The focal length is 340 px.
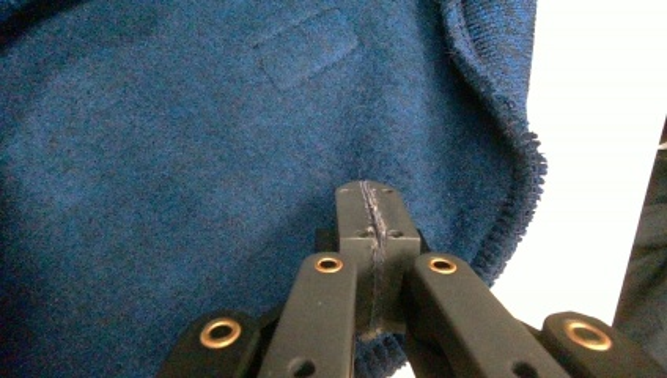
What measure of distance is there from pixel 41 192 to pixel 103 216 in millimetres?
16

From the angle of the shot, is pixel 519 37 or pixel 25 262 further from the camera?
pixel 519 37

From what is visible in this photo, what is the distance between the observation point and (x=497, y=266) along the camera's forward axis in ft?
0.32

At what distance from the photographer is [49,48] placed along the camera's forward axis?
9.4cm

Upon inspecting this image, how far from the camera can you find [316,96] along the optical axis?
116mm

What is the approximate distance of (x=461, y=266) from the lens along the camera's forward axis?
0.07 meters

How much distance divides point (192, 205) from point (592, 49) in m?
0.18

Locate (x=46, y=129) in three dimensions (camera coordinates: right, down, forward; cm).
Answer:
(-8.0, -1.7, 9.4)

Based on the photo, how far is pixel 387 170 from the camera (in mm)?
112

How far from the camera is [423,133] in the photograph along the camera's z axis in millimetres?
118

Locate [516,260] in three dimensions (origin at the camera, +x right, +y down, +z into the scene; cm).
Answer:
(6.9, 2.7, 12.8)

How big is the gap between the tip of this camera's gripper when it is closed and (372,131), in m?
0.03

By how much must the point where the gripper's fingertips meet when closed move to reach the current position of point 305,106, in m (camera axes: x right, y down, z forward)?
(-0.019, -0.035, 0.001)

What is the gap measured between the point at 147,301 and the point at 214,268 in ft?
0.07

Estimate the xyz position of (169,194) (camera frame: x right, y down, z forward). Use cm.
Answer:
(-4.8, 0.2, 9.9)

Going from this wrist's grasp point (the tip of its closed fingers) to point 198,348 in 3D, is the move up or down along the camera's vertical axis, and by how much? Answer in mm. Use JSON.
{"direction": "down", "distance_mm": 18}

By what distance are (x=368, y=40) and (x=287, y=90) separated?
3.7 cm

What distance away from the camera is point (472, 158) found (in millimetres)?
116

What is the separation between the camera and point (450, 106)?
122mm

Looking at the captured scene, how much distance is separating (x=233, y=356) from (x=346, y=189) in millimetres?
54

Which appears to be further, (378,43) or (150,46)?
(378,43)

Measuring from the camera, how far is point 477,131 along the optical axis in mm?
118

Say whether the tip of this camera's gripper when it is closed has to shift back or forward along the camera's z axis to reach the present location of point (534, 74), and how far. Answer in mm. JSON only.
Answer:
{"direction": "forward", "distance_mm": 33}

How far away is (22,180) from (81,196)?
0.046 ft

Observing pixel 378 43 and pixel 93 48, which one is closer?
pixel 93 48
